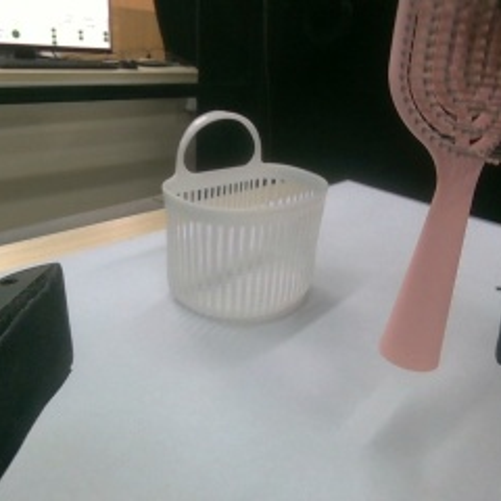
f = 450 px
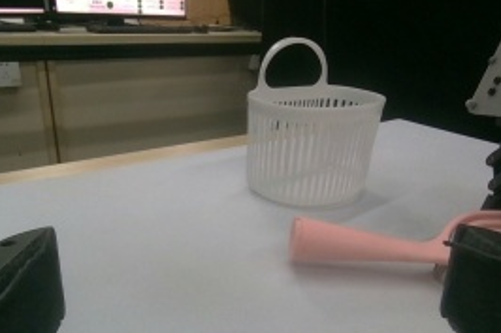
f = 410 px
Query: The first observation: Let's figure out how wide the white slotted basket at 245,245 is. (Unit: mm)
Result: 117mm
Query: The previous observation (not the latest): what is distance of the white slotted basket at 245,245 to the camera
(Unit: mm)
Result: 309mm
